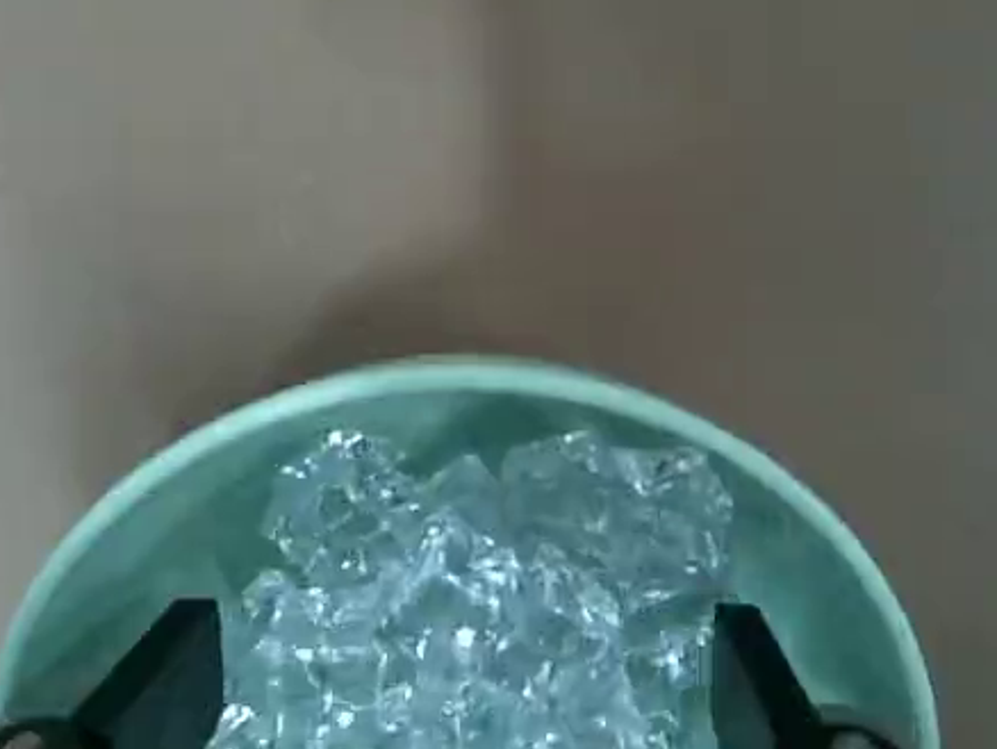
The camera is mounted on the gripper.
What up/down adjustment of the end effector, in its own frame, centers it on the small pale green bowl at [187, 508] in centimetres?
2.6 up
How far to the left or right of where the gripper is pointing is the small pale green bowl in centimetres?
4.2 to the left
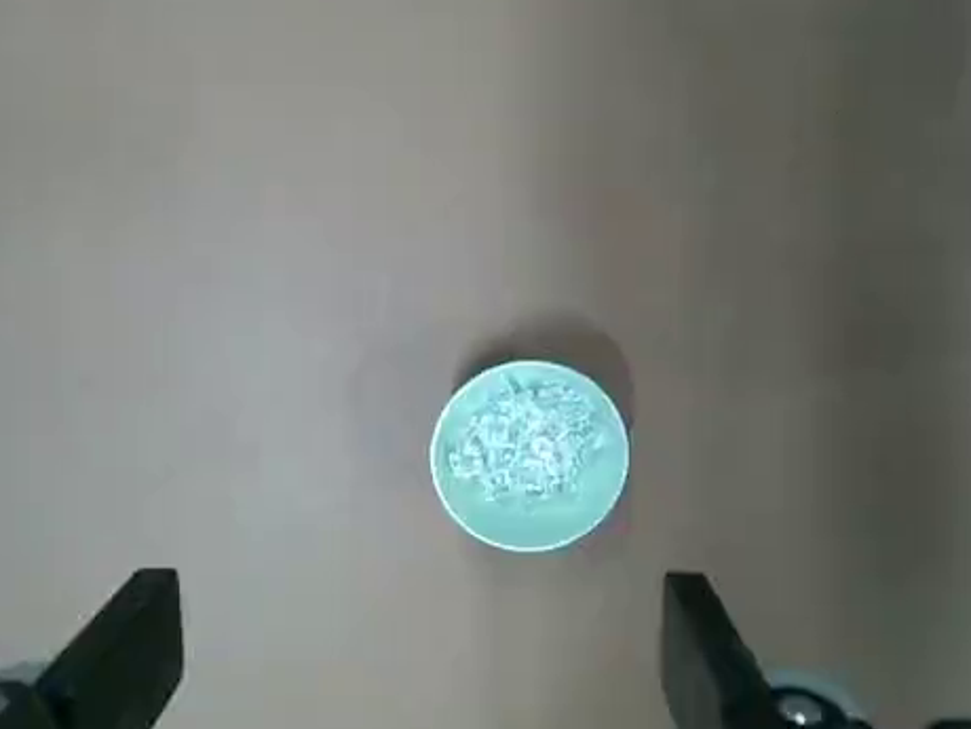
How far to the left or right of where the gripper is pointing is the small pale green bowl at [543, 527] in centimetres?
5.4 to the right
